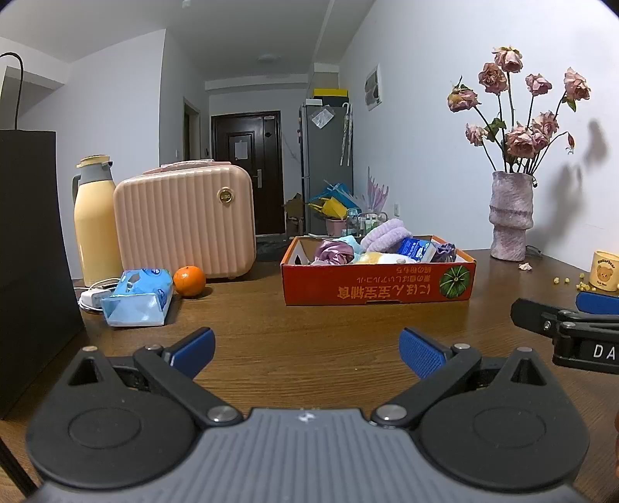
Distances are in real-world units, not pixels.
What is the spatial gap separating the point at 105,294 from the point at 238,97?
4.752 metres

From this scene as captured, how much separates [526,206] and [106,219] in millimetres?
1020

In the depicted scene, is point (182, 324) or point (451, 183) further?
point (451, 183)

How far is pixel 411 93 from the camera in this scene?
151.9 cm

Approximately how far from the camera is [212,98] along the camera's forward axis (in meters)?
4.177

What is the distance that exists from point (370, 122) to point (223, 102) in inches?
121.19

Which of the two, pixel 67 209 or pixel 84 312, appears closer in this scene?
pixel 84 312

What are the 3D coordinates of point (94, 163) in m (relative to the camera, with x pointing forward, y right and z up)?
(0.509, -0.493, 0.221)

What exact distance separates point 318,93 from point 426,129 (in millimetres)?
1985

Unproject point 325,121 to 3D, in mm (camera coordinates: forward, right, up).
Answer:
(2916, 192, 1501)

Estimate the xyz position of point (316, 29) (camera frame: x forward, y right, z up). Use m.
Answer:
(2.498, 0.098, 2.561)

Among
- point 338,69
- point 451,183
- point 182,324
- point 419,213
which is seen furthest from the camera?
point 338,69

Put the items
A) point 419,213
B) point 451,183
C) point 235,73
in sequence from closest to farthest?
1. point 451,183
2. point 419,213
3. point 235,73

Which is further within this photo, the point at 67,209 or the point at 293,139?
the point at 293,139

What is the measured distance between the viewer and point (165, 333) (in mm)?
375

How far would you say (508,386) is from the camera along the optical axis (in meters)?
0.060

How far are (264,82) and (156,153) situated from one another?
8.348 feet

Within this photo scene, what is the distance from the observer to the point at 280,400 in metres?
0.255

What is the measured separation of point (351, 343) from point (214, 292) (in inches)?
11.70

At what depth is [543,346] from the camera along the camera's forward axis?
281 millimetres

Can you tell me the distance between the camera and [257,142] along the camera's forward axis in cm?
454.0

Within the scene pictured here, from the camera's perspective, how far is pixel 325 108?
2.873 metres

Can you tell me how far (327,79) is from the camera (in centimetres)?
333.0
